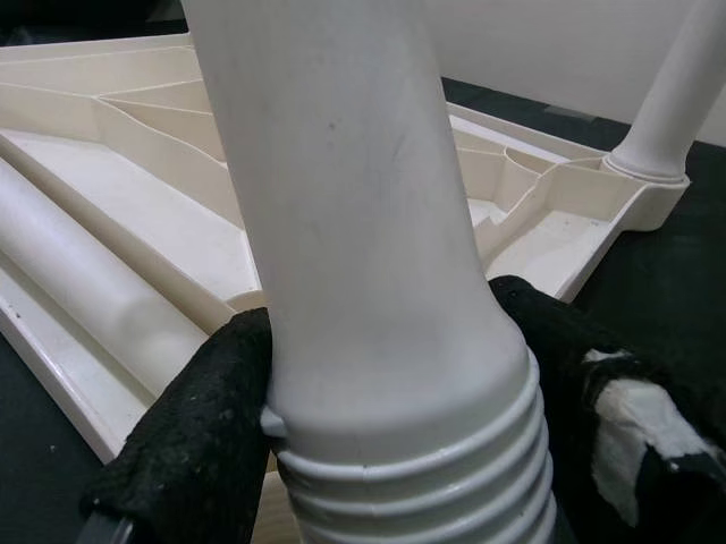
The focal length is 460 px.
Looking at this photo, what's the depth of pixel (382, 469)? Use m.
Roughly 0.061 m
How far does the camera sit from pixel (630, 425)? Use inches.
Roughly 2.2 in
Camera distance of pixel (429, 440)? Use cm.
Roughly 6.1 cm
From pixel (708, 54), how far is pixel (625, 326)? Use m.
Roughly 0.188 m
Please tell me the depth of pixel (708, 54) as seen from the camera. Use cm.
Roughly 28.1 cm
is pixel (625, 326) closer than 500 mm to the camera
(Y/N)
Y
